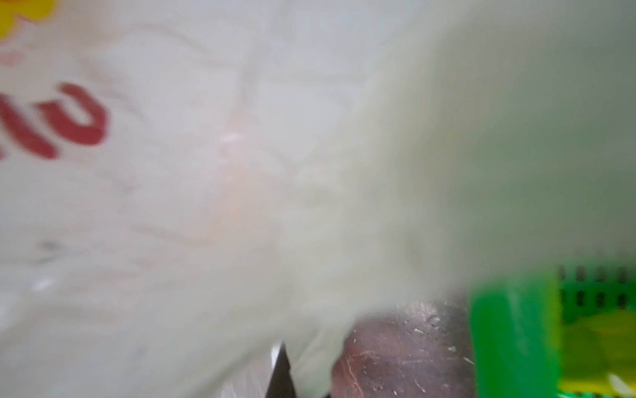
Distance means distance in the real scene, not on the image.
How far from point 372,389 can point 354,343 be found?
0.034m

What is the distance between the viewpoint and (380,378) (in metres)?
0.181

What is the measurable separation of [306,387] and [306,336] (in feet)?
0.419

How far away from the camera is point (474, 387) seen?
0.159 m

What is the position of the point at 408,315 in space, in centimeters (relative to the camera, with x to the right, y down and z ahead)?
(5.7, 6.9, 16.7)

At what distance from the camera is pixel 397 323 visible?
0.170 metres

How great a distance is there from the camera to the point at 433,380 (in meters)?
0.168

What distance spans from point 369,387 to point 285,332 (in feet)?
0.229

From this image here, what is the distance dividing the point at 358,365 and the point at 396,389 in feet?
0.091

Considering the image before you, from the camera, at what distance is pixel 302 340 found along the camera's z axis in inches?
3.81

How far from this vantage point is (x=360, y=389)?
0.188 meters

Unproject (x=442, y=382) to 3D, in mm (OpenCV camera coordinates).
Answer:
(78, 108, 166)

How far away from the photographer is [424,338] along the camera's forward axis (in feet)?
0.542

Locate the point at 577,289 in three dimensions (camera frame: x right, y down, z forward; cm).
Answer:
(12.4, 4.1, 13.3)

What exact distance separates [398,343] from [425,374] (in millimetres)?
23

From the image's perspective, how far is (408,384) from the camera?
174 millimetres

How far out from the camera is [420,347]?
6.57 inches

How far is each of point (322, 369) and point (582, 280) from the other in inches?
5.33
